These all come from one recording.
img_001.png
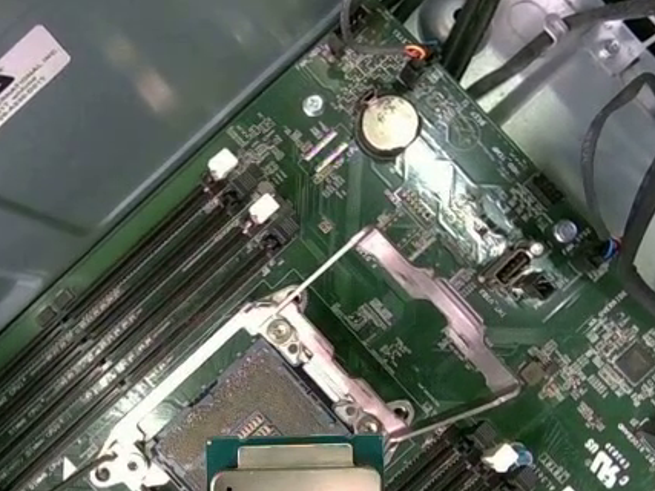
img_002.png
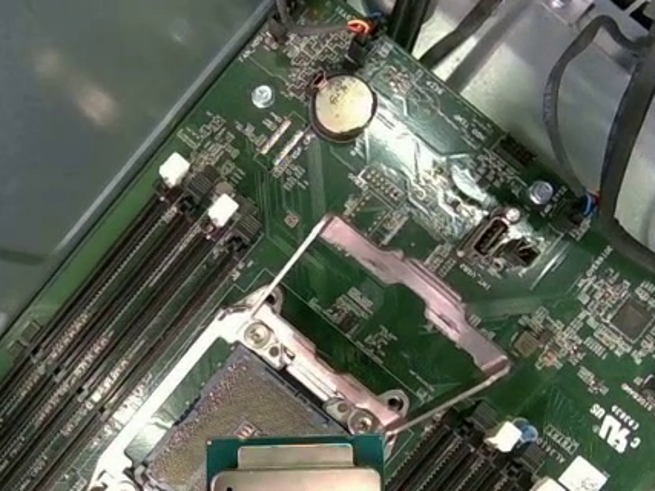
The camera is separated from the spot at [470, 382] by 211 millimetres.
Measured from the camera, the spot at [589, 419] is 213 millimetres away.
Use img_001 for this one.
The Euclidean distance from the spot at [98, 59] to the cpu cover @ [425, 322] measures 143 millimetres.
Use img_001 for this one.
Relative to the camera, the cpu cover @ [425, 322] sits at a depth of 221 millimetres.
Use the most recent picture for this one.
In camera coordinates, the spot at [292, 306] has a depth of 208 millimetres.
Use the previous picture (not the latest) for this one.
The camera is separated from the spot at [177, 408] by 209 millimetres.
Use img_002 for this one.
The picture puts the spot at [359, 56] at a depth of 215 millimetres.
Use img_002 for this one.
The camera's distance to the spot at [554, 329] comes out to 215 millimetres.
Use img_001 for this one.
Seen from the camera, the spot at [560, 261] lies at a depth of 227 millimetres.
